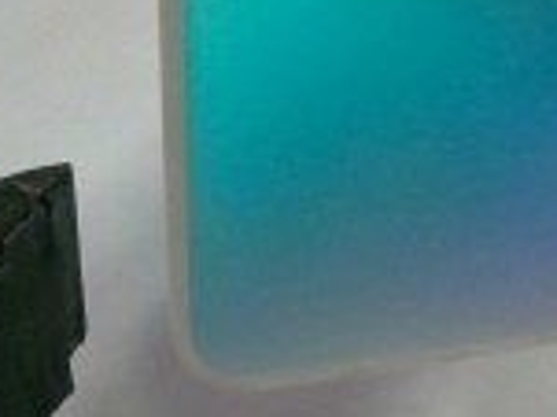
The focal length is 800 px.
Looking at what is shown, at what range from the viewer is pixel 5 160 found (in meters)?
0.27

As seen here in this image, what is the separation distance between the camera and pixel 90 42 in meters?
0.30

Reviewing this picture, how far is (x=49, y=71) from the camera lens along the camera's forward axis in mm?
293

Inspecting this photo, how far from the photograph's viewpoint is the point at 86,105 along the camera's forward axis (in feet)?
0.93

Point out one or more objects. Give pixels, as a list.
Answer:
- case (418, 60)

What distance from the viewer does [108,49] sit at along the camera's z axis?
0.30 m

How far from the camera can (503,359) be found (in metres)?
0.21

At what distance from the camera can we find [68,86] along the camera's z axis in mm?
288

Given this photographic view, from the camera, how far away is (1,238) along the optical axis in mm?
78
